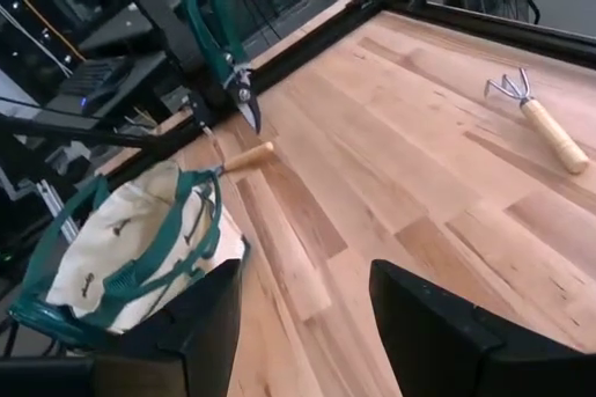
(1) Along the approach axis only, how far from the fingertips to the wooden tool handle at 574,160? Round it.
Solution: ~9 in
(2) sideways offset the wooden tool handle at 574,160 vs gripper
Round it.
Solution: 10 in to the right
